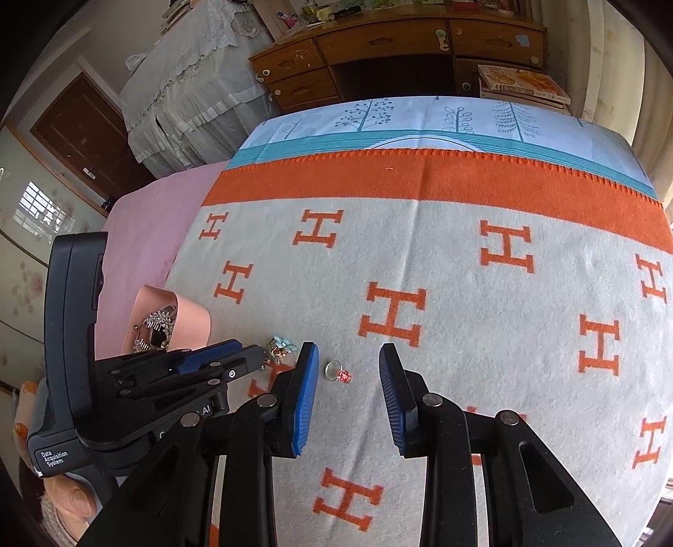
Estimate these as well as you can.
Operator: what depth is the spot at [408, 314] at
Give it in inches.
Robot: 7.3 in from the camera.
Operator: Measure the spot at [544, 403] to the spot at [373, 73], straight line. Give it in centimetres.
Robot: Around 115.0 cm.
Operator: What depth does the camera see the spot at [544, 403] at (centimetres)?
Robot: I'd estimate 12.5 cm.
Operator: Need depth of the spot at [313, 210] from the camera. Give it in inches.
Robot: Roughly 10.2 in from the viewpoint.
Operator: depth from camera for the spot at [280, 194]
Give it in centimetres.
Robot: 28.8 cm from the camera.
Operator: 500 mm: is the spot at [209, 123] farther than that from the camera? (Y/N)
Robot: Y
